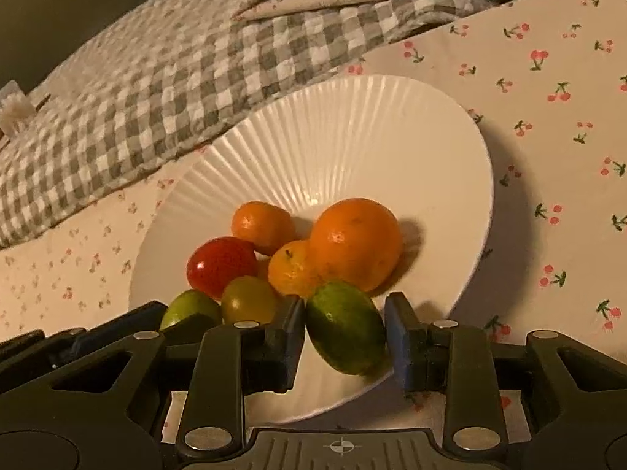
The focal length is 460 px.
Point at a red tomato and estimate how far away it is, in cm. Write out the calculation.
Pixel: (225, 259)
Edge pixels: (189, 285), (252, 245)
Apparent size = √((252 − 189)² + (285 − 245)²) = 75 px
Real size ≈ 4.0 cm
Distance = focal length × real size / apparent size = 460 × 4.0 / 75 = 24.5 cm
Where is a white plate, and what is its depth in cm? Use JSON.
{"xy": [392, 140], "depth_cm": 25.3}
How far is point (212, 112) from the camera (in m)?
0.378
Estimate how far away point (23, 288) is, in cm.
42.0
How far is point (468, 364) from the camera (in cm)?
7.9
